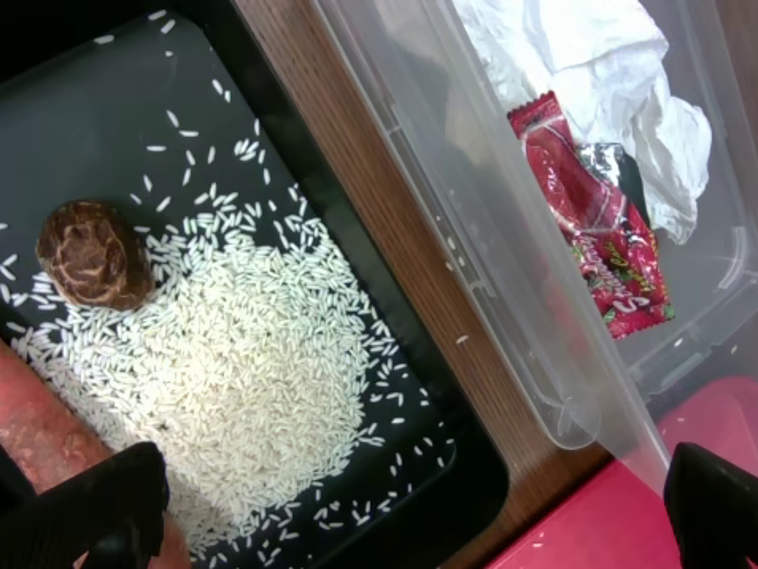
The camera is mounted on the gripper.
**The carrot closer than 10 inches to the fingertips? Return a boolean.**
true

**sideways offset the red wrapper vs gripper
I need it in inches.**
3 inches right

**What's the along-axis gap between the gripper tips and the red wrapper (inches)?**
6 inches

